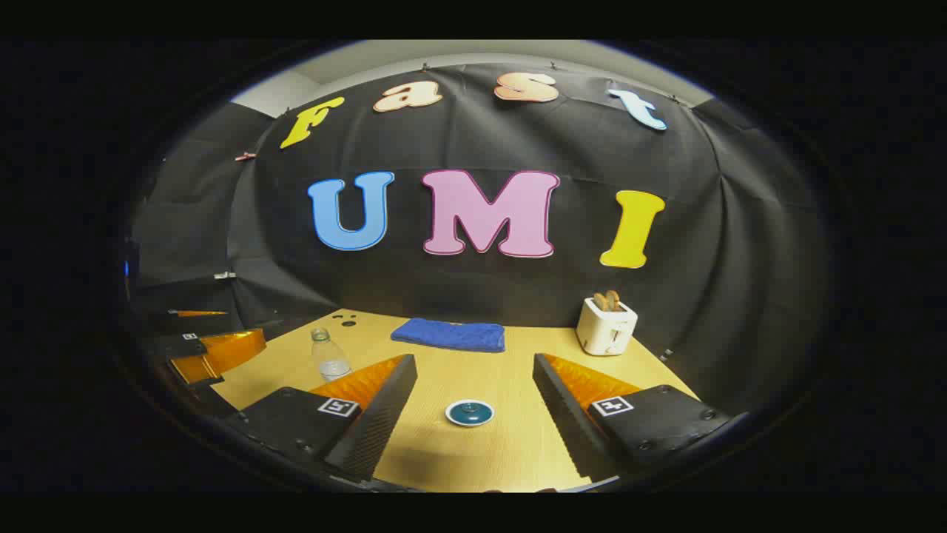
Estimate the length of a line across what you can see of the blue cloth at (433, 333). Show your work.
Physical size ~ 34.9 cm
Opposite edges: (394, 331), (504, 339)
Size in pixels = sqrt((504 - 394)**2 + (339 - 331)**2) = 110 px
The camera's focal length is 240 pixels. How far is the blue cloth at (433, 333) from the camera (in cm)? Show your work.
Depth = focal length * physical size / size in pixels = 240 * 34.9 / 110 = 76.1 cm
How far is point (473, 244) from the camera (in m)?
0.68
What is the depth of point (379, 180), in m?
0.63
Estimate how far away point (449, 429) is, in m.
0.40
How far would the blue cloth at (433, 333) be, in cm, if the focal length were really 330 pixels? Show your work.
Depth = focal length * physical size / size in pixels = 330 * 34.9 / 110 = 104.7 cm
